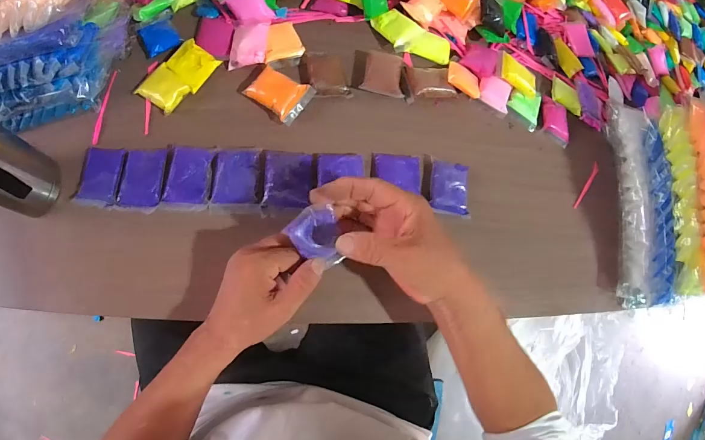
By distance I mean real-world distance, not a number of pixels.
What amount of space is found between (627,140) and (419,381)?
0.472m

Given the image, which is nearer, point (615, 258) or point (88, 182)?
point (88, 182)

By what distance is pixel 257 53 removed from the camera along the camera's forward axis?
399 millimetres

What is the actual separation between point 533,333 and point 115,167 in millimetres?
664

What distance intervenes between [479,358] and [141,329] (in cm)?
43.1

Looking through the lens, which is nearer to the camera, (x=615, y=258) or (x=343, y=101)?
(x=343, y=101)

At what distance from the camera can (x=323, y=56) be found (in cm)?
42.6

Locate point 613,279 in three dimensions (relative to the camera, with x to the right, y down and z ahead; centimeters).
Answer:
(40.8, 7.6, 46.3)

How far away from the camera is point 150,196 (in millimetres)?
361

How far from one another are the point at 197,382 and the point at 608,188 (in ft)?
2.094

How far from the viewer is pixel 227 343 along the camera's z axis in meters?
0.303

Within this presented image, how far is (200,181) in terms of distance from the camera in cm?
37.2

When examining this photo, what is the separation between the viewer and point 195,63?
0.391 m

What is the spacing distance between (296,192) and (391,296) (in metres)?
0.149

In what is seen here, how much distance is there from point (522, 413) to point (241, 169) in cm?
38.9

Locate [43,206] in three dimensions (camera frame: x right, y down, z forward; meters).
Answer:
(-0.362, -0.030, 0.326)

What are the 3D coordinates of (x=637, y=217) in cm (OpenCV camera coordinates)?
(41.9, -2.0, 42.2)

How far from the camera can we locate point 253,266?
307 mm

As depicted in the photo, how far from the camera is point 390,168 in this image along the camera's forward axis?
408 millimetres

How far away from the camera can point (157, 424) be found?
26.8 cm
